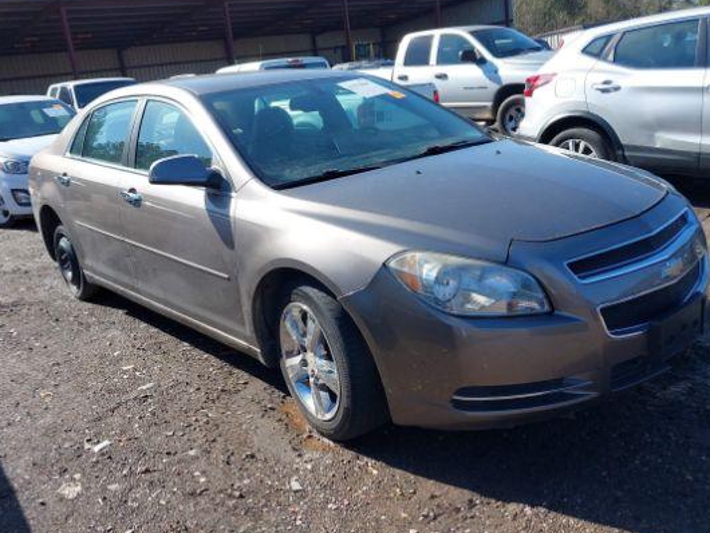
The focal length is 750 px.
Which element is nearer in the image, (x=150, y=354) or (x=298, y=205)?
(x=298, y=205)

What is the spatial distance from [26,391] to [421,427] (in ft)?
8.31

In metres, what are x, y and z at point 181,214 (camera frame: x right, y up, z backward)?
(-0.93, 0.28, -4.02)

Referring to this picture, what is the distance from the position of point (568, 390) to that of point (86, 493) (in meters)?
2.14

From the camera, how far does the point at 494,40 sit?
12223 mm

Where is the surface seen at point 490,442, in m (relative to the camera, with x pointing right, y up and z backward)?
(0.61, -0.79, -3.39)

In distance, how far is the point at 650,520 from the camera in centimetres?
277

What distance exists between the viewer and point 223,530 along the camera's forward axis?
2.99 m

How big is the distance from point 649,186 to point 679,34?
3658mm

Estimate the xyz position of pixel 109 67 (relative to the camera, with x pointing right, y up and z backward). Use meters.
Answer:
(-11.00, 8.90, -33.40)

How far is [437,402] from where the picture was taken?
2.96 meters

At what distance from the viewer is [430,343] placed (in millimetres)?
2857

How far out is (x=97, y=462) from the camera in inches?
142

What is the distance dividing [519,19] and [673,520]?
6206 cm

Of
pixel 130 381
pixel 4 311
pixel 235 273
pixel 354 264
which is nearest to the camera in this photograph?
pixel 354 264

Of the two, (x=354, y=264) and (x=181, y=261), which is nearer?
(x=354, y=264)

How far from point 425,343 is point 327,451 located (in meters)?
0.91

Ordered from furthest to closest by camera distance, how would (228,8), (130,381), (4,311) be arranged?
(228,8)
(4,311)
(130,381)

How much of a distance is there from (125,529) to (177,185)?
1.76 meters

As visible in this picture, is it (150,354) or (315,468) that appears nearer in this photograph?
(315,468)

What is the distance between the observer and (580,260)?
2.84m

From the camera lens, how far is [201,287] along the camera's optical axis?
4059mm

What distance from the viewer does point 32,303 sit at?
623 centimetres
